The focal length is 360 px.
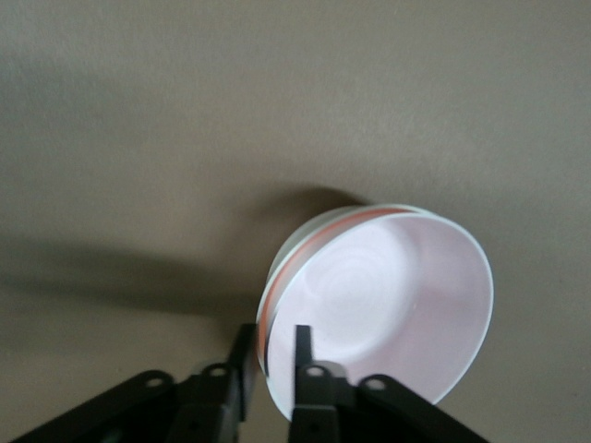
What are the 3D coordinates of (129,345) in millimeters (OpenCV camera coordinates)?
(-91, 65, 192)

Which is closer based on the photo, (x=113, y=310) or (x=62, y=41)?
(x=62, y=41)

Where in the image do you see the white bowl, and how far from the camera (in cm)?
[293, 245], 16.9 cm

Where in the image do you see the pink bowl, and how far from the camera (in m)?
[388,301], 0.201 m

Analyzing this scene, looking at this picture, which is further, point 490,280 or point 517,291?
point 517,291

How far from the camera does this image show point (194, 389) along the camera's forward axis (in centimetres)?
11.2

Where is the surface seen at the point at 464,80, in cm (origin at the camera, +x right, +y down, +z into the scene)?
(9.0, -7.8, 19.2)

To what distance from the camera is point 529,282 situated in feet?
0.78

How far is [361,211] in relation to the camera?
162 millimetres

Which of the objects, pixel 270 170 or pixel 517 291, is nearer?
pixel 270 170

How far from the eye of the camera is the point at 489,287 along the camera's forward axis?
18.1 centimetres

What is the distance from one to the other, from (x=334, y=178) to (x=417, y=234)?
0.05m

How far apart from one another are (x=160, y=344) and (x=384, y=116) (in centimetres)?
17.3

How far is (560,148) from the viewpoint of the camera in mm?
216

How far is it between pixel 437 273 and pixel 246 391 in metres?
0.12

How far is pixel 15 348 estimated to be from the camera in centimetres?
18.0

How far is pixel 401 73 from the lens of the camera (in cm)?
18.4

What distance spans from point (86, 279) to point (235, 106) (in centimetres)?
11.4

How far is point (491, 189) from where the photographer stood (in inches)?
8.39
